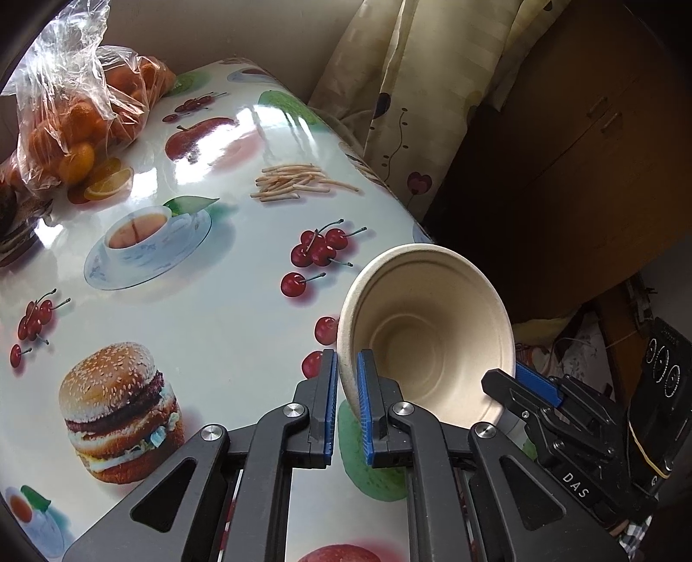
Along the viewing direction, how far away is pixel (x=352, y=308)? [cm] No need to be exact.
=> 13
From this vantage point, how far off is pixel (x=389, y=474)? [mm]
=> 150
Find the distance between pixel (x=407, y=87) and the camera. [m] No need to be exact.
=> 0.29
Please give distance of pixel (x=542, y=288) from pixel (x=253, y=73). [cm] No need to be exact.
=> 92
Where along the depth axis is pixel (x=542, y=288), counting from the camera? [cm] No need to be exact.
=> 68
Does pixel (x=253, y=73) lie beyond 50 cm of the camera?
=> Nope.
